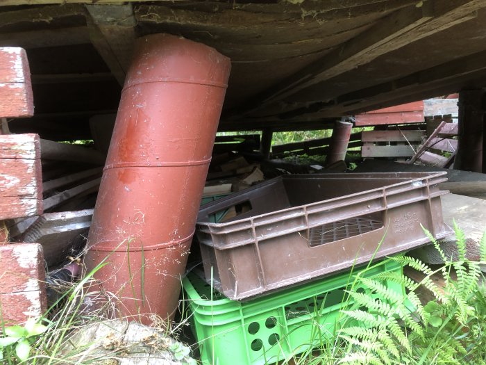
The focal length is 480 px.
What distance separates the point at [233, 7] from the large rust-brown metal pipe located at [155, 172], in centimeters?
It's about 40.4 cm.

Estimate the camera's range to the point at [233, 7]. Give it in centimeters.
I'd estimate 107.9 cm.

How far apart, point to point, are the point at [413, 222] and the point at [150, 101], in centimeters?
Roughly 66.7 cm in a straight line.

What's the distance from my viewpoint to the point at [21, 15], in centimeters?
Around 107.5 cm.

